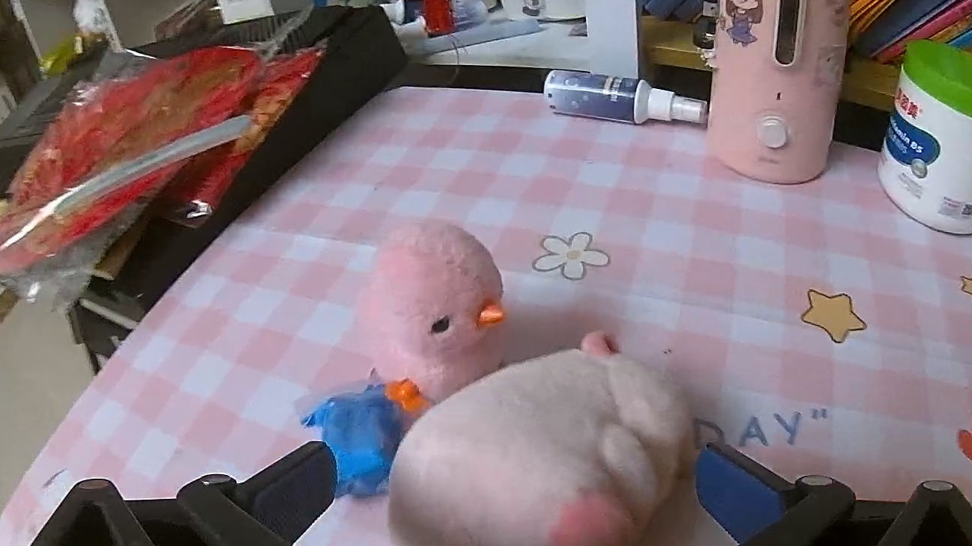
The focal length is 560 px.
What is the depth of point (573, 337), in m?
0.263
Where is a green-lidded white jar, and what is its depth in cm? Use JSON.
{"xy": [949, 139], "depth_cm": 23.9}
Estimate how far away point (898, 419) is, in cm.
20.6
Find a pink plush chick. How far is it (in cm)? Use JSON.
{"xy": [433, 307], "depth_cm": 18.9}
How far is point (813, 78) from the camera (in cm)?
27.0
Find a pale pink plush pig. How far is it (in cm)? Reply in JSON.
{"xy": [542, 468], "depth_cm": 13.2}
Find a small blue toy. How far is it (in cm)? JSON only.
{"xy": [358, 434], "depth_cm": 21.2}
